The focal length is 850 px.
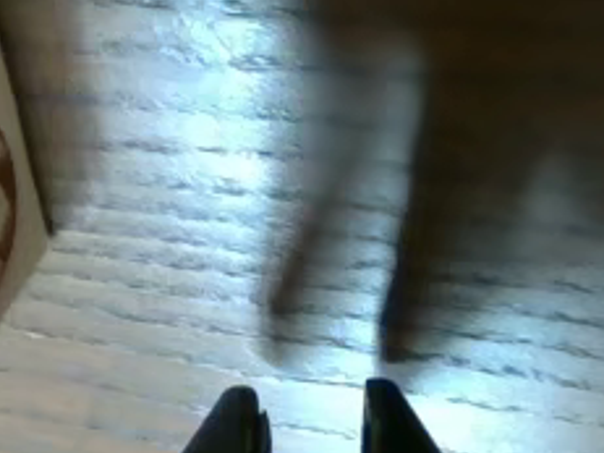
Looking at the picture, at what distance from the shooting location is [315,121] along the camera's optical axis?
82mm

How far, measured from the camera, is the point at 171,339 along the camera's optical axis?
10.5cm

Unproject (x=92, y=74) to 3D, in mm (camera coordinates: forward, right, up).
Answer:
(84, -21, 15)

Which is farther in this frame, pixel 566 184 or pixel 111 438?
pixel 111 438

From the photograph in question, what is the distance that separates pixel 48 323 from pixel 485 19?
0.07m

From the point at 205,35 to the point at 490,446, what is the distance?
6.0 cm

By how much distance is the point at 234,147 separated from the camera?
0.09 meters

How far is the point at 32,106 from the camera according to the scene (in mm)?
88

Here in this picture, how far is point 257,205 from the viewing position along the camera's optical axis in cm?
9.0

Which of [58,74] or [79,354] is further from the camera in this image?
[79,354]

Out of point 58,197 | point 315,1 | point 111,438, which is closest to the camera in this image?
point 315,1

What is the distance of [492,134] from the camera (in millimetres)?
79

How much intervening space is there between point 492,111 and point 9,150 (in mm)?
48

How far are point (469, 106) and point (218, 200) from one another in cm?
2.9

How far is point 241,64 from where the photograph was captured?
0.08 meters

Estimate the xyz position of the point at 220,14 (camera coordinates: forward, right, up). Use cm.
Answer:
(7.7, -0.7, 2.0)

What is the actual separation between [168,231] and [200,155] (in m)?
0.01

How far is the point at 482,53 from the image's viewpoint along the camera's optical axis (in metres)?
0.07

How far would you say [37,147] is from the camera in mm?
91

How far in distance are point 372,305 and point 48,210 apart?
0.04 m

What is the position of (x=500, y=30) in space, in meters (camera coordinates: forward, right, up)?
(0.072, 0.017, 0.017)

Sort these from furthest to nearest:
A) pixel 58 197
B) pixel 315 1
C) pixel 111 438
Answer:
pixel 111 438 → pixel 58 197 → pixel 315 1

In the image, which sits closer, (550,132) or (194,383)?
(550,132)
